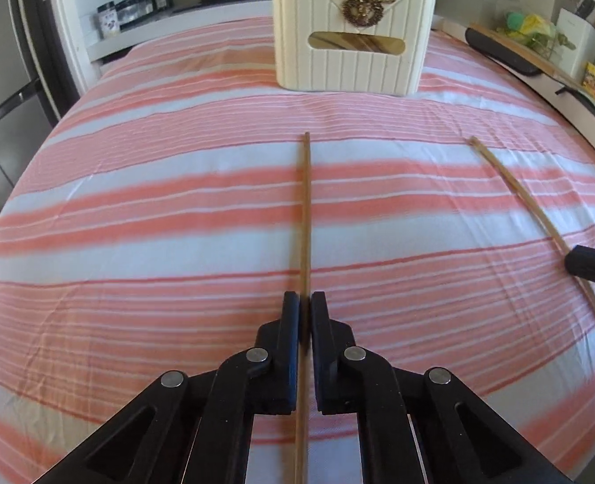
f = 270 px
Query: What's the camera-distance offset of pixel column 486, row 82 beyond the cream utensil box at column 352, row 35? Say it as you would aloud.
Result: Four inches
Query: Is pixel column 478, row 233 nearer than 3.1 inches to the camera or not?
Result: No
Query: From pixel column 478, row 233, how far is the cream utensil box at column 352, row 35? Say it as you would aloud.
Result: Eight inches
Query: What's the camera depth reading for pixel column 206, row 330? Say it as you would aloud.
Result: Five inches
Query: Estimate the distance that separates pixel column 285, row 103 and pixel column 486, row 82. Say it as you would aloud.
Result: Fourteen inches
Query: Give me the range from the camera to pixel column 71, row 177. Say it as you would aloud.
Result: Seven inches
